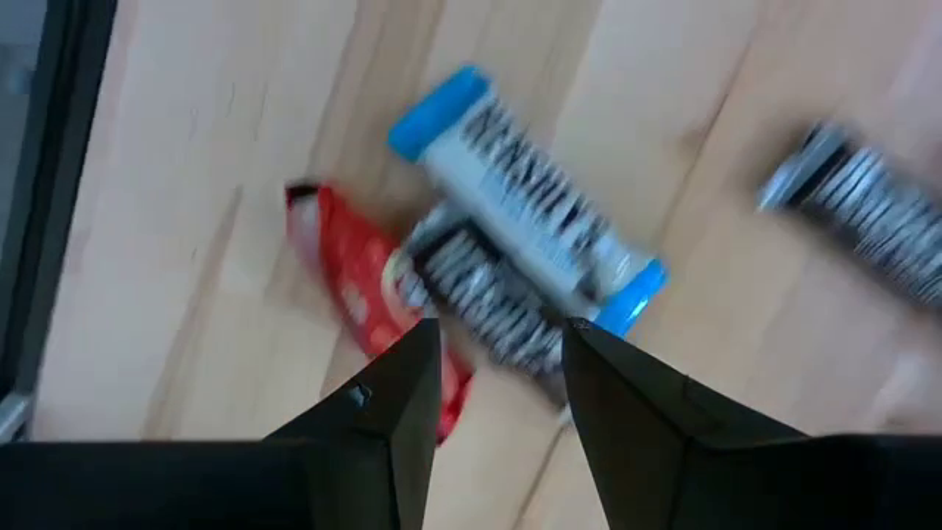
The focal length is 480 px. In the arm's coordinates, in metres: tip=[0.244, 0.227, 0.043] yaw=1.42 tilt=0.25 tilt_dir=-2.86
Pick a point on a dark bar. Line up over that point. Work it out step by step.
Dark bar: pixel (486, 295)
Going straight down, the gripper lands at: (515, 312)
Error right in the image ≈ -0.008 m
Error up in the image ≈ 0.005 m
Image right, in the arm's axes = (cos(yaw), sin(yaw)) = (cos(1.42), sin(1.42)) = (0.150, 0.989)
Image up, in the arm's axes = (-sin(yaw), cos(yaw)) = (-0.989, 0.150)
Move = error right · image right + error up · image up = -0.008 · (0.150, 0.989) + 0.005 · (-0.989, 0.150) = (-0.006, -0.007) m
Goal = tip + move = (0.244, 0.227) + (-0.006, -0.007) = (0.238, 0.220) m
Distance to move = √((-0.006)² + (-0.007)²) = 0.009 m
Lined up already (within 0.02 m)? 0.009 < 0.02, so yes
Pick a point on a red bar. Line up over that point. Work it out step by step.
Red bar: pixel (368, 295)
Going straight down, the gripper lands at: (515, 312)
Error right in the image ≈ -0.040 m
Error up in the image ≈ 0.006 m
Image right, in the arm's axes = (cos(yaw), sin(yaw)) = (cos(1.42), sin(1.42)) = (0.150, 0.989)
Image up, in the arm's axes = (-sin(yaw), cos(yaw)) = (-0.989, 0.150)
Move = error right · image right + error up · image up = -0.040 · (0.150, 0.989) + 0.006 · (-0.989, 0.150) = (-0.012, -0.039) m
Goal = tip + move = (0.244, 0.227) + (-0.012, -0.039) = (0.232, 0.188) m
Distance to move = √((-0.012)² + (-0.039)²) = 0.041 m
Lined up already (within 0.02 m)? 0.041 ≥ 0.02, so no
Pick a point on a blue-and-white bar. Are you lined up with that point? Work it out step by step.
Blue-and-white bar: pixel (524, 199)
Going straight down, the gripper lands at: (515, 312)
Error right in the image ≈ 0.002 m
Error up in the image ≈ 0.032 m
Image right, in the arm's axes = (cos(yaw), sin(yaw)) = (cos(1.42), sin(1.42)) = (0.150, 0.989)
Image up, in the arm's axes = (-sin(yaw), cos(yaw)) = (-0.989, 0.150)
Move = error right · image right + error up · image up = 0.002 · (0.150, 0.989) + 0.032 · (-0.989, 0.150) = (-0.031, 0.007) m
Goal = tip + move = (0.244, 0.227) + (-0.031, 0.007) = (0.213, 0.234) m
Distance to move = √((-0.031)² + 0.007²) = 0.032 m
Lined up (within 0.02 m)? 0.032 ≥ 0.02, so no
